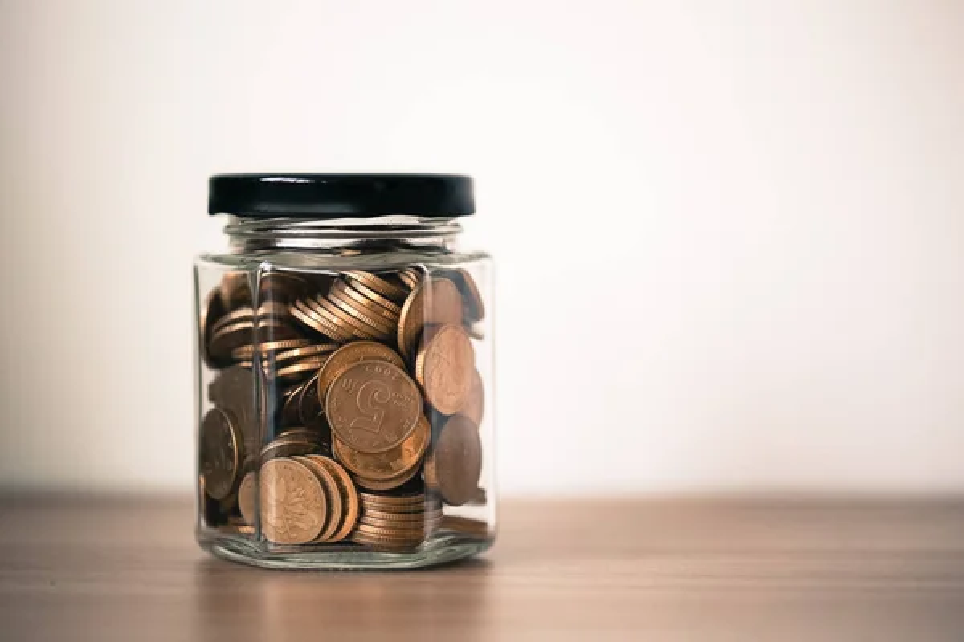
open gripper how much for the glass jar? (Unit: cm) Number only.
6
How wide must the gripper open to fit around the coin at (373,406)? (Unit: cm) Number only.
2
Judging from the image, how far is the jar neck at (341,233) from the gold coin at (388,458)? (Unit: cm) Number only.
5
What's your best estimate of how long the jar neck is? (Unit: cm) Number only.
5
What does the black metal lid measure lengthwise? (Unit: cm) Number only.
6
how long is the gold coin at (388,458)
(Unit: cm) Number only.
2
